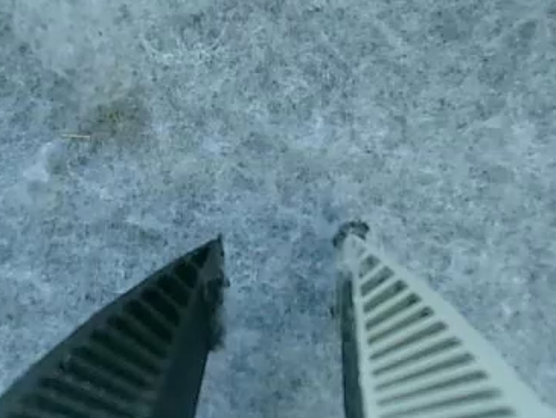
Which of the surface at <235, 228> and the surface at <366, 319> is the camera farther from? -> surface at <235, 228>
How far is the surface at <262, 51> away from the surface at <421, 127>? Answer in cm. -> 3.4
Please compute the straight-line distance between the surface at <47, 125> and the surface at <540, 319>. Answer in cm. -> 10.1
What's the depth to the surface at <262, 51>? Answer in cm. -> 13.3
Along the viewing direction, how far away is the surface at <47, 125>? Answer in cm. -> 14.0
How much distance separates the camera from the surface at <102, 14>? Answer in cm. -> 13.8
Length of the straight line joining the surface at <366, 319> and the surface at <235, 228>? Answer in cm. -> 3.9
camera to the surface at <421, 127> distance pls
Answer in cm. -> 12.9
